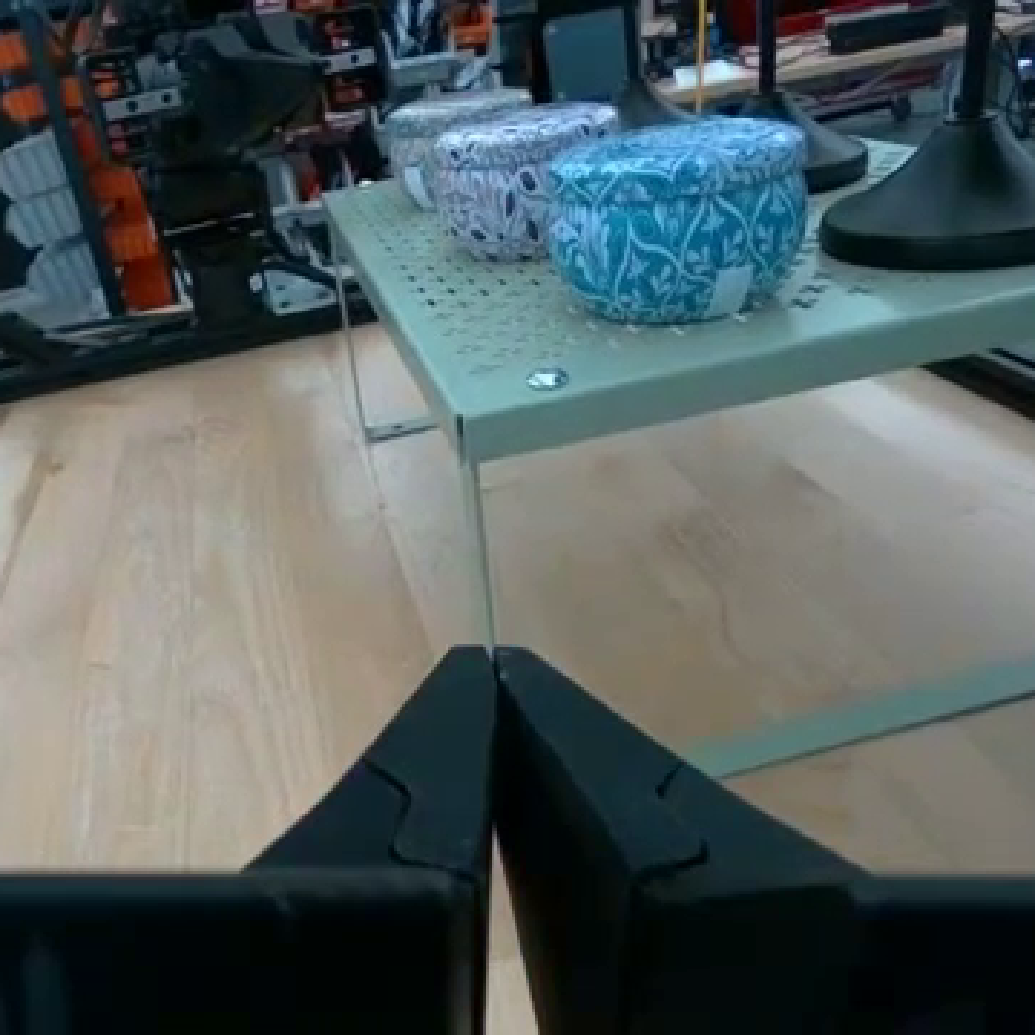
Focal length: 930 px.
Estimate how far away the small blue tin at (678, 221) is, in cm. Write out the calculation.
True span ≈ 5.7 cm
Opposite edges: (556, 221), (803, 221)
Span in the image = 803 - 556 = 247 px
Distance from the camera = focal length * true span / span in the image = 930 * 5.7 / 247 = 21.5 cm
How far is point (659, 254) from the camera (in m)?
0.211
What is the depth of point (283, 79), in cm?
49.7
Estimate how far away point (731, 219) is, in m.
0.207
